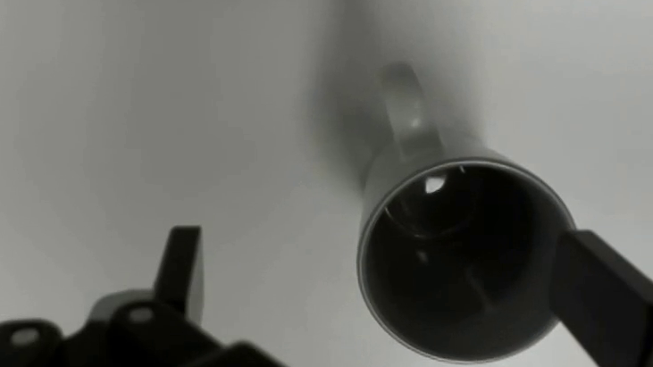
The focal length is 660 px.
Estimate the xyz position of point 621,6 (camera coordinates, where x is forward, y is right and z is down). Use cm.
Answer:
(35.0, 14.9, -9.0)

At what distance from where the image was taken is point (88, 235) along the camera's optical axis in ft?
1.29

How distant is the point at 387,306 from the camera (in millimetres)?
288

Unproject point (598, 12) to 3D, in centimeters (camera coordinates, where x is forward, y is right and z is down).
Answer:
(35.1, 13.8, -8.8)

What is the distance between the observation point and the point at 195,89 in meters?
0.37

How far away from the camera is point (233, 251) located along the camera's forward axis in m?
0.39

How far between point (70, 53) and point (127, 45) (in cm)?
3.4

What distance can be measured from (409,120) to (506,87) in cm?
5.4

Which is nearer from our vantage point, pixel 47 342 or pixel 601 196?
pixel 47 342

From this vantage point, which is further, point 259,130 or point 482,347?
point 259,130

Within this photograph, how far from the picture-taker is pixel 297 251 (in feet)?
1.28

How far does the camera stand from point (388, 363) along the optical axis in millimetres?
410

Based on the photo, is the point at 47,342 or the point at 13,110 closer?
the point at 47,342

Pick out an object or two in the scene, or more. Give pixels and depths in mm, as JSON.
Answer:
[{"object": "mug", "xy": [461, 269], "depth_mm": 354}]

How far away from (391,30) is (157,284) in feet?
0.85

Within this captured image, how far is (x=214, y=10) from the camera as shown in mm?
354

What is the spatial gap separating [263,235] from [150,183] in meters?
0.07

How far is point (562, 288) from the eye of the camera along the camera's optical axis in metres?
0.16
